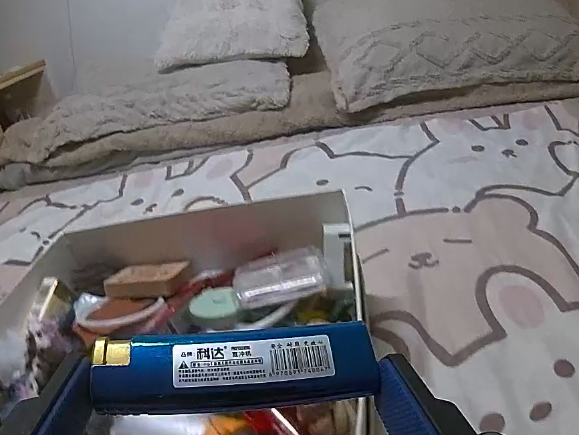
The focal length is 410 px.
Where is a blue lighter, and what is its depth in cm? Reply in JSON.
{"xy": [212, 372], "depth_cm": 10.7}
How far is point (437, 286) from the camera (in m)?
0.371
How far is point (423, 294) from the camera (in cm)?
36.8
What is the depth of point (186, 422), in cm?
21.4
